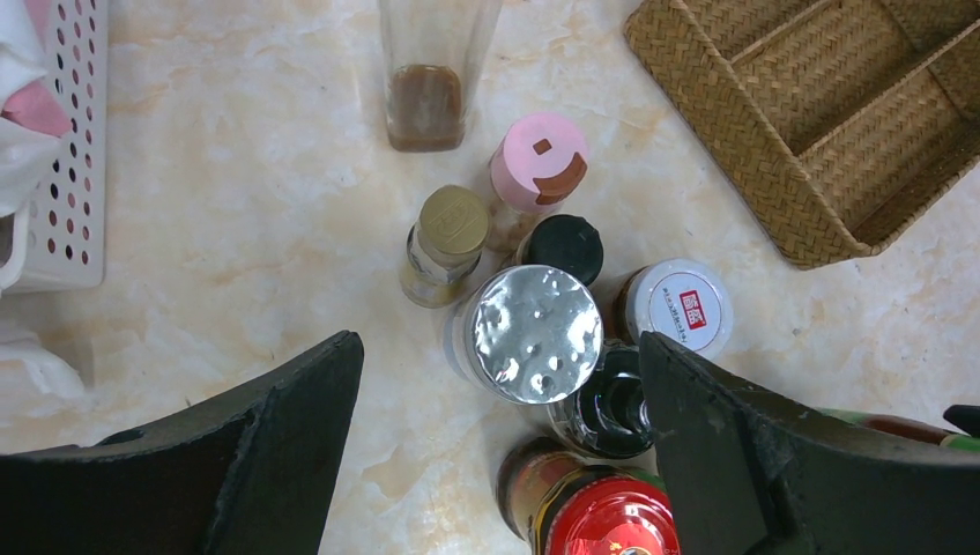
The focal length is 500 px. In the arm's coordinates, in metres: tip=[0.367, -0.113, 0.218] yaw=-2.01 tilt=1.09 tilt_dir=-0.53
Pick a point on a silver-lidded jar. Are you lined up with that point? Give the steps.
Silver-lidded jar: at (521, 335)
Going straight down, the gripper lands at: (475, 352)
Offset right in the image ≈ 0.019 m
Offset up in the image ≈ 0.007 m
Image right, in the arm's axes = (cos(yaw), sin(yaw)) = (cos(-2.01), sin(-2.01)) = (-0.425, -0.905)
Image up, in the arm's axes = (-sin(yaw), cos(yaw)) = (0.905, -0.425)
Move = offset right · image right + offset up · image up = 0.019 · (-0.425, -0.905) + 0.007 · (0.905, -0.425) = (-0.002, -0.020) m
Goal = tip + move = (0.367, -0.113) + (-0.002, -0.020) = (0.365, -0.133) m
Length of the move = √((-0.002)² + (-0.020)²) = 0.02010 m
Lined up (within 0.02 m)? 0.02010 ≥ 0.02, so no
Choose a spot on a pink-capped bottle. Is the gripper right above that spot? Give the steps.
Pink-capped bottle: at (539, 162)
Going straight down, the gripper lands at: (475, 352)
Offset right in the image ≈ 0.038 m
Offset up in the image ≈ 0.101 m
Image right, in the arm's axes = (cos(yaw), sin(yaw)) = (cos(-2.01), sin(-2.01)) = (-0.425, -0.905)
Image up, in the arm's axes = (-sin(yaw), cos(yaw)) = (0.905, -0.425)
Move = offset right · image right + offset up · image up = 0.038 · (-0.425, -0.905) + 0.101 · (0.905, -0.425) = (0.075, -0.077) m
Goal = tip + move = (0.367, -0.113) + (0.075, -0.077) = (0.442, -0.190) m
Length of the move = √(0.075² + (-0.077)²) = 0.107 m
Lined up (within 0.02 m)? 0.107 ≥ 0.02, so no
